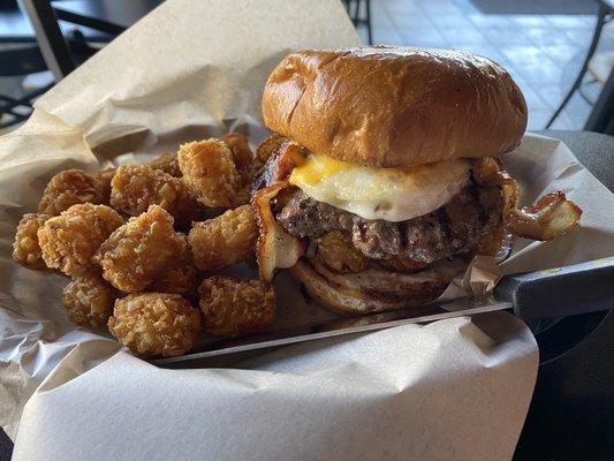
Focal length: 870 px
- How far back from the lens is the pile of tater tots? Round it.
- Looks like 15 in.
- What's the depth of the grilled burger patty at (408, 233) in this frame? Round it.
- Close to 15 in.
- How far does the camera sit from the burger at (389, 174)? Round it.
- Around 15 in.
